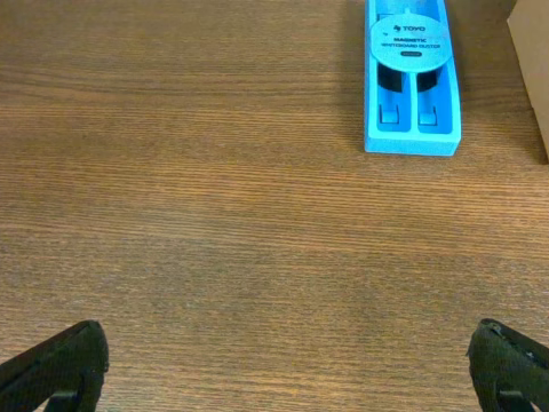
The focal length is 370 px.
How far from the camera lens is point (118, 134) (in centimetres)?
25.3

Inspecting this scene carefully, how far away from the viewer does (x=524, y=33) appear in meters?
0.242

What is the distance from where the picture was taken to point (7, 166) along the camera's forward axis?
0.248 meters

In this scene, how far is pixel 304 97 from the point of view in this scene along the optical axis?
0.253 metres

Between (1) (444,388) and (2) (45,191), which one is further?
(2) (45,191)

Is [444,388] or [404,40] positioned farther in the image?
[404,40]

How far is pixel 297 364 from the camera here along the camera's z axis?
0.571 feet

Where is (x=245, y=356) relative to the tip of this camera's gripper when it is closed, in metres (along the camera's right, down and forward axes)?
(-0.018, 0.038, 0.083)

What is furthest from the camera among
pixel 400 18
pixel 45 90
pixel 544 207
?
pixel 45 90

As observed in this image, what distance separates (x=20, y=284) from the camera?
0.680ft

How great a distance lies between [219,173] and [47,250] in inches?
4.18

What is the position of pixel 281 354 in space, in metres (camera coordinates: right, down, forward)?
(0.004, 0.071, 0.177)

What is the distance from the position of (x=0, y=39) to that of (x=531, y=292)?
418 millimetres

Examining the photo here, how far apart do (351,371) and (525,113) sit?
19.5cm

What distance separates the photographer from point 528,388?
0.231 ft

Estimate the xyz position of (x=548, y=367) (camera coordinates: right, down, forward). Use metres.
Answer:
(0.051, 0.030, 0.066)

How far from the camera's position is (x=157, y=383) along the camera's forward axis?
0.578 ft

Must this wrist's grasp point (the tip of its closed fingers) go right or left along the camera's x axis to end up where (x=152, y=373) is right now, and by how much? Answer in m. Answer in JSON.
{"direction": "left", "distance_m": 0.062}

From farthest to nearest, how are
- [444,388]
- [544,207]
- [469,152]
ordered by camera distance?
1. [469,152]
2. [544,207]
3. [444,388]

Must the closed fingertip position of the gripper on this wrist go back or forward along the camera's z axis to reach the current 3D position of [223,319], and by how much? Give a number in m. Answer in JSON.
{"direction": "forward", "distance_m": 0.092}

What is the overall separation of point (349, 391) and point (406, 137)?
0.136 m

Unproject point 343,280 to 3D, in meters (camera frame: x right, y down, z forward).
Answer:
(0.036, 0.039, 0.191)

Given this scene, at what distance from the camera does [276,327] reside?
183 millimetres

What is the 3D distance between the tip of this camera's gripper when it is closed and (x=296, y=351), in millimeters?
89

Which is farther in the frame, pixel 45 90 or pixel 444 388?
pixel 45 90

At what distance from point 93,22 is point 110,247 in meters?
0.211

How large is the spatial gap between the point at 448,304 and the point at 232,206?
0.127 metres
